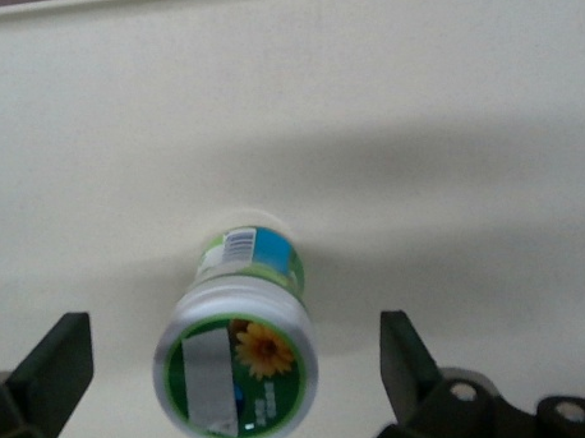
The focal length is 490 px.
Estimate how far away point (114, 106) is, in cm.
23.1
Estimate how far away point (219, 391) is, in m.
0.159
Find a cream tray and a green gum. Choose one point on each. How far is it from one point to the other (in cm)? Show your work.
Cream tray: pixel (392, 93), depth ≈ 22.7 cm
Green gum: pixel (235, 364), depth ≈ 15.8 cm
Difference across the image ≈ 11.6 cm
Depth difference = 22.7 - 15.8 = 6.9 cm
Total distance = sqrt(difference across the image^2 + depth difference^2) = sqrt(11.6^2 + 6.9^2) = 13.5 cm
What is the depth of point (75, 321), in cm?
13.1
